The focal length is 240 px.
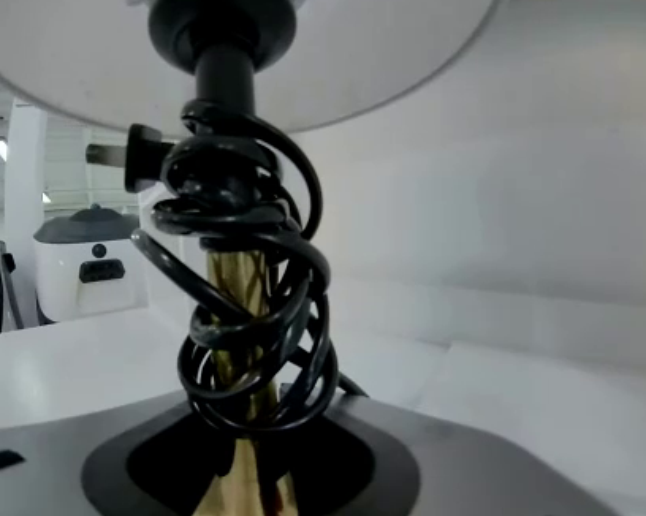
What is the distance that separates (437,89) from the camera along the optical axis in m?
0.312

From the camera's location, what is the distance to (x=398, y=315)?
36.5 centimetres

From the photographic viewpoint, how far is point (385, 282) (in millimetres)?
386

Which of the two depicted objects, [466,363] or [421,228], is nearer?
[466,363]

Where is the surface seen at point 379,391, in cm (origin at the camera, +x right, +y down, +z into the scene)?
(6.0, 12.7, 21.8)

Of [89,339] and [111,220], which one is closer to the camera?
[89,339]

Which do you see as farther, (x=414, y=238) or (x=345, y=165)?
(x=345, y=165)

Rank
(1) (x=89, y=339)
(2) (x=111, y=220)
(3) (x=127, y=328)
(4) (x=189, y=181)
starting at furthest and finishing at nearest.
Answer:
1. (2) (x=111, y=220)
2. (3) (x=127, y=328)
3. (1) (x=89, y=339)
4. (4) (x=189, y=181)

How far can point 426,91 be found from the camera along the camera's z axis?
321 millimetres

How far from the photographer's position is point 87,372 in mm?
177

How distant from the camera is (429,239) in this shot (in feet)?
1.150

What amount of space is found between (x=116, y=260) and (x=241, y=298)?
925 millimetres

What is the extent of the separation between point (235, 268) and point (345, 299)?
35.8 cm

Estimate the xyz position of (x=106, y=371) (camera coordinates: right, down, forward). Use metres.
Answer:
(-0.253, 0.139, 0.191)

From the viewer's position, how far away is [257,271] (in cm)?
7.7

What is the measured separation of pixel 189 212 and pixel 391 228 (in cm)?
35.2

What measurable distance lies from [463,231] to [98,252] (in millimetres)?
1007

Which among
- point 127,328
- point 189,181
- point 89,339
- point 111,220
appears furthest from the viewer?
point 111,220

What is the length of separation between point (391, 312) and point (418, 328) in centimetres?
4.6

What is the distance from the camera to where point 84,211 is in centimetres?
58.6

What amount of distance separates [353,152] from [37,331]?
70.9 centimetres

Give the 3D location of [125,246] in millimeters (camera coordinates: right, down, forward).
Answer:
(-722, -56, 690)

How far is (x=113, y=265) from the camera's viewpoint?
647 mm
